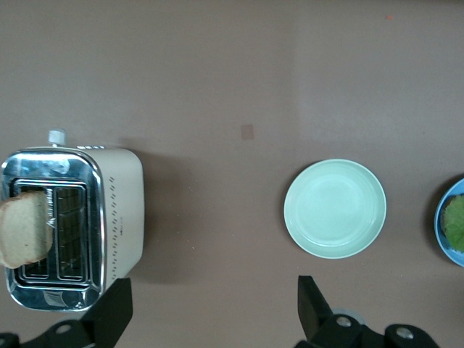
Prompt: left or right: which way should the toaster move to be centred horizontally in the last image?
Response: Right

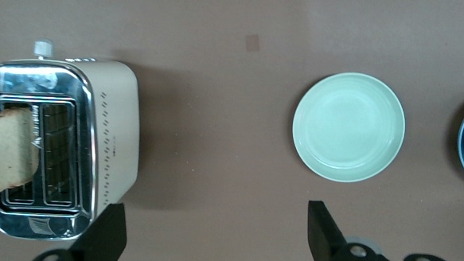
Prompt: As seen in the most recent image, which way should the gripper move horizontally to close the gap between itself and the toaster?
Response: Left

